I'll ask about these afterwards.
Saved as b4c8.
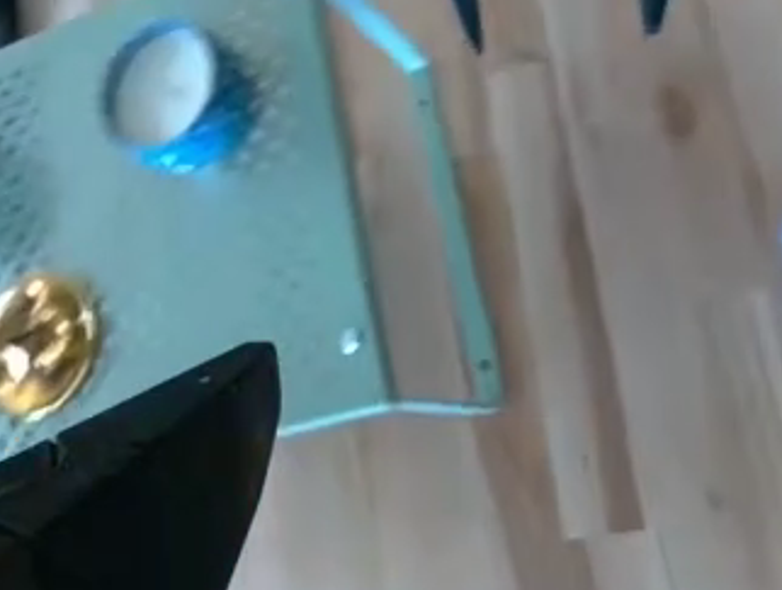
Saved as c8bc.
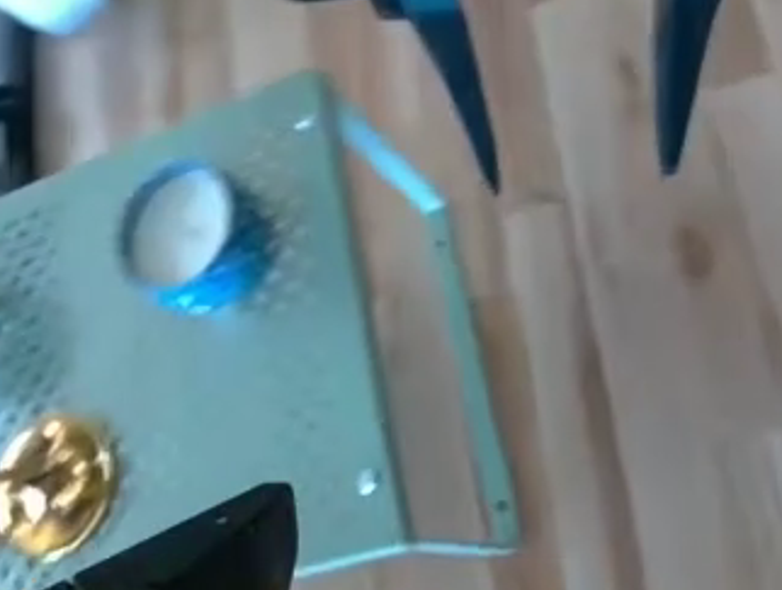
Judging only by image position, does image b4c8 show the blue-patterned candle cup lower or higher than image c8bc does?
Higher
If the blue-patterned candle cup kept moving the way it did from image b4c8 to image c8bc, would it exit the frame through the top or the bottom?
The bottom
